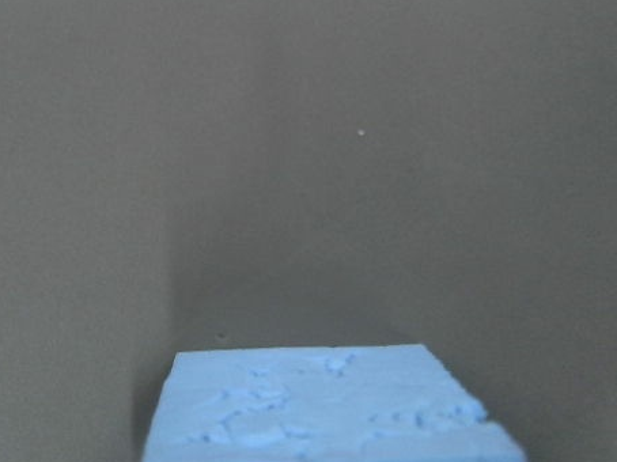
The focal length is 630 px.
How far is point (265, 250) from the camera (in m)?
0.160
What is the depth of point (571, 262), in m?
0.157
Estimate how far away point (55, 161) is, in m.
0.162
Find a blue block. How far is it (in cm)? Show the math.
Location: (383, 408)
Edge pixels: (158, 407), (483, 407)
Apparent size = 483 - 158 = 325 px
Physical size ~ 6.2 cm
Depth = focal length * physical size / apparent size = 630 * 6.2 / 325 = 12.0 cm
